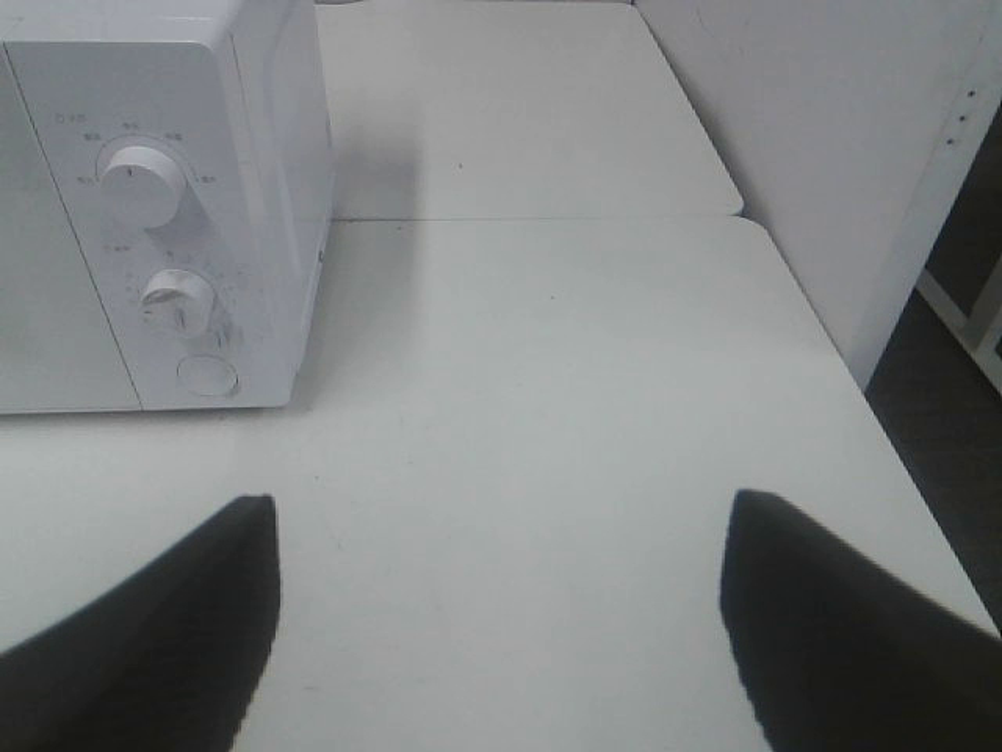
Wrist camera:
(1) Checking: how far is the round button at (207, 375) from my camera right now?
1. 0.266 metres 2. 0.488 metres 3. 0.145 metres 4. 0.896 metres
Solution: 2. 0.488 metres
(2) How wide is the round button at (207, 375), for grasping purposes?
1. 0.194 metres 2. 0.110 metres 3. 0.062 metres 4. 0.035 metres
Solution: 4. 0.035 metres
